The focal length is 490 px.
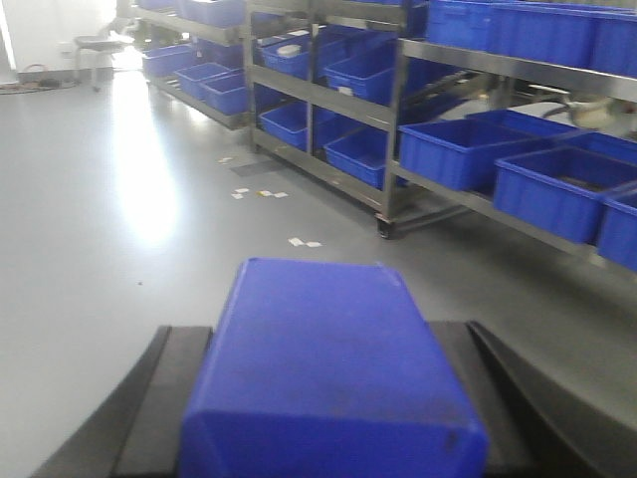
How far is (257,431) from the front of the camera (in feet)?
0.237

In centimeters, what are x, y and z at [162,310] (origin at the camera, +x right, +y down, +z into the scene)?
(-55.9, 31.8, 178.7)

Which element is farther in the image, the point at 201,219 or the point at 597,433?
the point at 201,219

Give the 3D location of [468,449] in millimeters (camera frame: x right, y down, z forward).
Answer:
(21, 32, 70)

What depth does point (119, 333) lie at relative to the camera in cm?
167.6

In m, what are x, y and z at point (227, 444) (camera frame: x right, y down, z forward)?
(-0.013, 0.032, 0.072)

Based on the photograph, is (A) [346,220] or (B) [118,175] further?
(B) [118,175]

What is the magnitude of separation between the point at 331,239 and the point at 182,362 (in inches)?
84.37

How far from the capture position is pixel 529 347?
5.331ft

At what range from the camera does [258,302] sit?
10.3cm

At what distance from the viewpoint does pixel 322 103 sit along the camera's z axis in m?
2.194

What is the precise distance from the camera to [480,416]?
0.085 m

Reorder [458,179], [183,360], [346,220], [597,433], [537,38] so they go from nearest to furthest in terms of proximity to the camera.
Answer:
[597,433] < [183,360] < [537,38] < [458,179] < [346,220]

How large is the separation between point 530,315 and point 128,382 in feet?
6.133

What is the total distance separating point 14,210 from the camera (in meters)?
2.378

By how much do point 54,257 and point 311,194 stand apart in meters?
1.154

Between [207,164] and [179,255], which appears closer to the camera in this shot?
[179,255]

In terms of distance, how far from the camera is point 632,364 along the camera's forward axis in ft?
4.828

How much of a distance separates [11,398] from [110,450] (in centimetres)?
165.5

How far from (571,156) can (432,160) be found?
517mm

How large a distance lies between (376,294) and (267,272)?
26 millimetres

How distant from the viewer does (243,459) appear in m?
0.073

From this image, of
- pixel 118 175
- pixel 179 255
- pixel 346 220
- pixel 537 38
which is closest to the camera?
pixel 537 38
